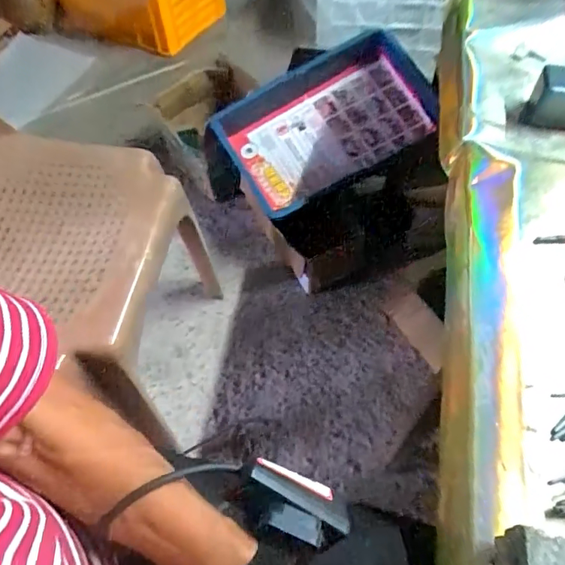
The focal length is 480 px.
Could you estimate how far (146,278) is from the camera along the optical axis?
707 mm

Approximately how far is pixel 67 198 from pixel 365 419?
2.112 ft

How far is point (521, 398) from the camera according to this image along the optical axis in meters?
0.374

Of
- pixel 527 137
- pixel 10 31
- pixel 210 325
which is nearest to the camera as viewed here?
pixel 527 137

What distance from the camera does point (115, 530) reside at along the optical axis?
0.874 feet

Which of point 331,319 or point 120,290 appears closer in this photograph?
point 120,290

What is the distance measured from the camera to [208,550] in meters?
0.253

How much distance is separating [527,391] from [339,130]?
0.775 m

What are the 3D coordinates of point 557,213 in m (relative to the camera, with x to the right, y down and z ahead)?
(0.278, -0.070, 0.486)

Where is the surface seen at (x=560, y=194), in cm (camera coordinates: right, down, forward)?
(28.4, -9.0, 49.2)

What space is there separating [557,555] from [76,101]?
1.545 m

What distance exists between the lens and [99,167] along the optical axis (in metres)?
0.715

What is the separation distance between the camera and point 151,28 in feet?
4.177

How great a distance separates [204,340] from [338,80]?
0.621m

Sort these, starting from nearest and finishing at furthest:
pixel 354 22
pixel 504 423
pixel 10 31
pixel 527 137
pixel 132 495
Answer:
1. pixel 132 495
2. pixel 504 423
3. pixel 527 137
4. pixel 354 22
5. pixel 10 31

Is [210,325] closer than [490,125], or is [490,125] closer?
[490,125]

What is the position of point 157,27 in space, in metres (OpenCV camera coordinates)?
(-0.327, -0.666, 1.256)

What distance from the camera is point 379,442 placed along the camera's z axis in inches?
34.90

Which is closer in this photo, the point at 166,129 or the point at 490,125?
the point at 490,125

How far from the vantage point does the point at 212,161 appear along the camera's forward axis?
1080 mm

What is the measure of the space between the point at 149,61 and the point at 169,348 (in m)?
0.834

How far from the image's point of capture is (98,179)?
712 millimetres

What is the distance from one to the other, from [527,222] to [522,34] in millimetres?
334
